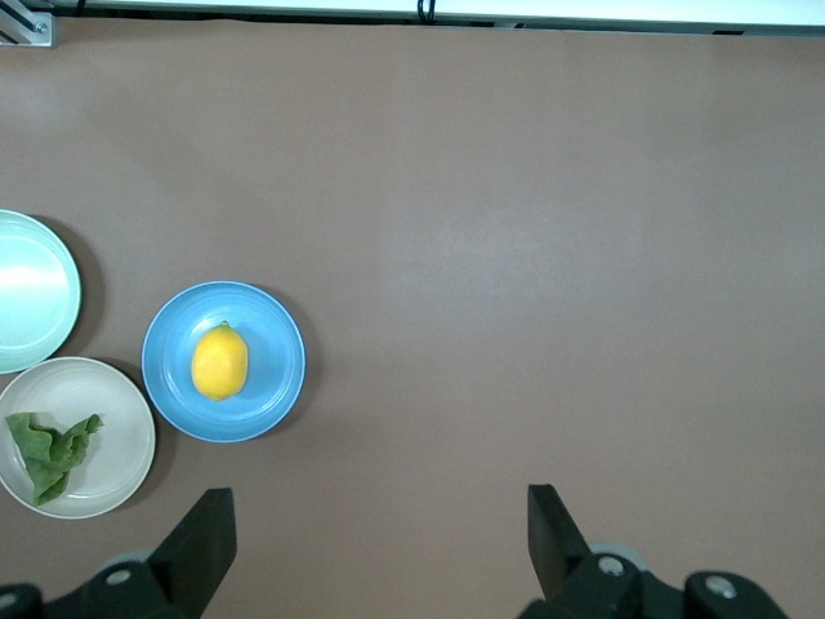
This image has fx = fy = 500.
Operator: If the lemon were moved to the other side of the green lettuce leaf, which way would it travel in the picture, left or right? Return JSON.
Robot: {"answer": "left"}
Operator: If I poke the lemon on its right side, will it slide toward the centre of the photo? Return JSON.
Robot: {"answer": "no"}
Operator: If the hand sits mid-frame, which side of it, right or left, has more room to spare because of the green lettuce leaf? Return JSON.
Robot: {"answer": "right"}
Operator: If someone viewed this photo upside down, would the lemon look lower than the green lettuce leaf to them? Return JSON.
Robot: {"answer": "yes"}
